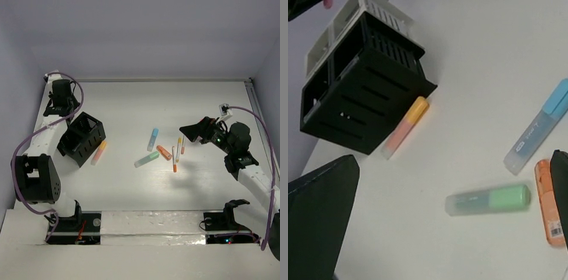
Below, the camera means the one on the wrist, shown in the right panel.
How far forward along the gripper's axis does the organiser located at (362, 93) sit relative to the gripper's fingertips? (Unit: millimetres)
The organiser located at (362, 93): 265 millimetres.

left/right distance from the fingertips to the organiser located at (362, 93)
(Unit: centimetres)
Estimate: 14.5 centimetres left.

